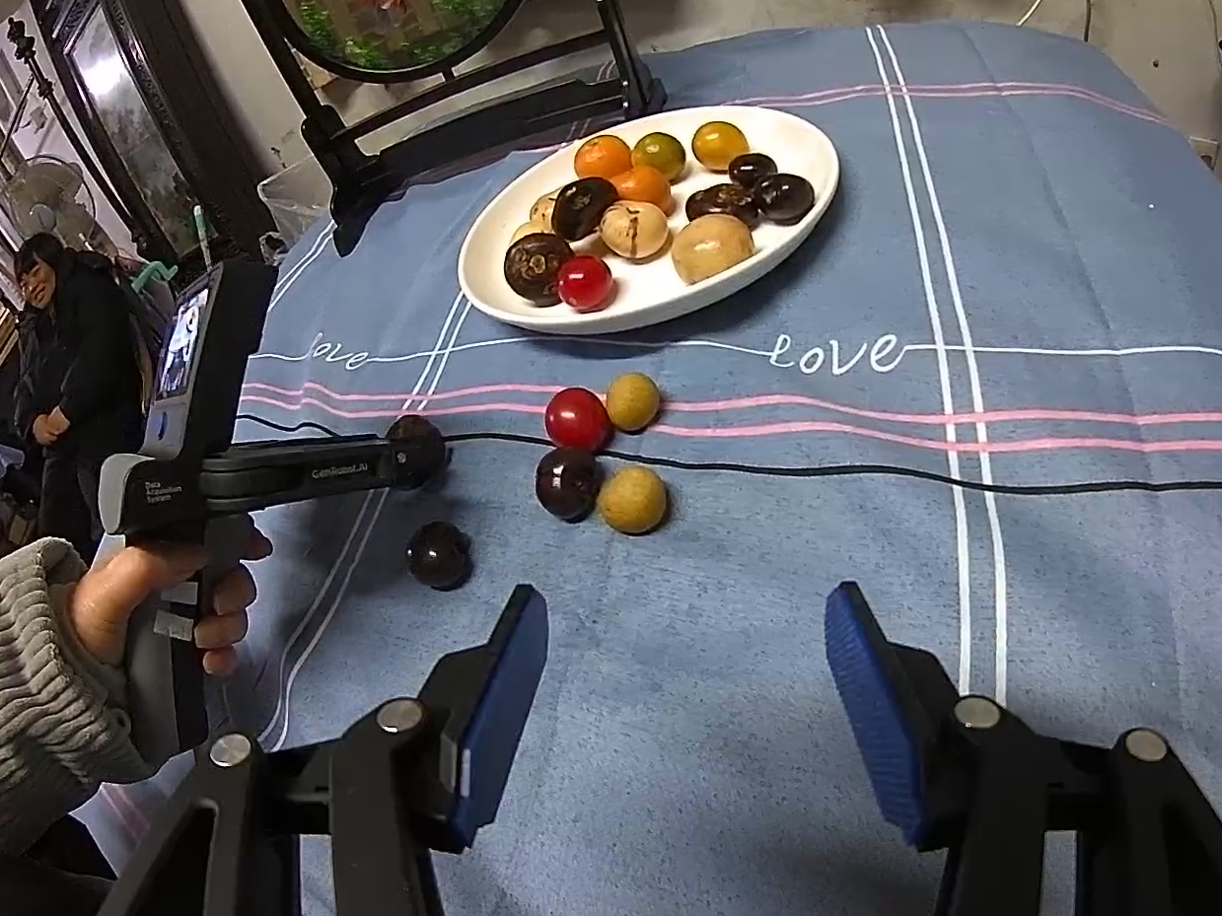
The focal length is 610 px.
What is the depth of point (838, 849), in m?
0.16
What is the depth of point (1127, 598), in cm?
16.9
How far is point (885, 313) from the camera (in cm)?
28.7
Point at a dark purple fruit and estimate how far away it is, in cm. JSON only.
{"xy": [568, 472], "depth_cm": 26.1}
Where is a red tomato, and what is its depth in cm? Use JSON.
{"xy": [574, 415], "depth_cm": 27.9}
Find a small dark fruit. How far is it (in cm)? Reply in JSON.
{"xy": [787, 196], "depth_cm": 32.7}
